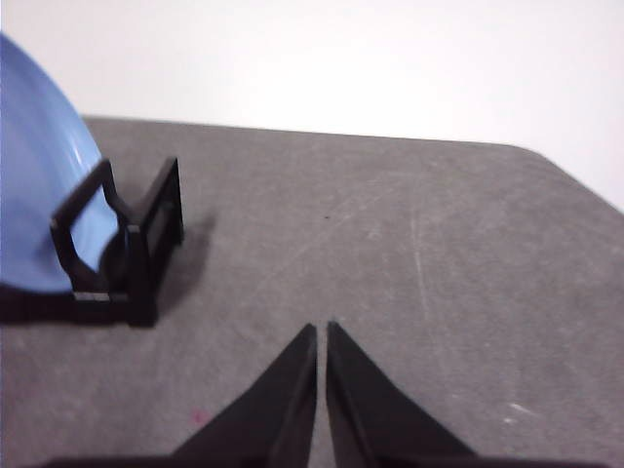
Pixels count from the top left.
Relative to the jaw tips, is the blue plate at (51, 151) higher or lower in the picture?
Higher.
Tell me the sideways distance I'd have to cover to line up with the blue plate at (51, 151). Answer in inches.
8.8 inches to the left.
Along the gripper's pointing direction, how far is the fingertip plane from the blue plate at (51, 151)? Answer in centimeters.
26.2 centimeters.
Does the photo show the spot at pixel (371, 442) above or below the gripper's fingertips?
Below.
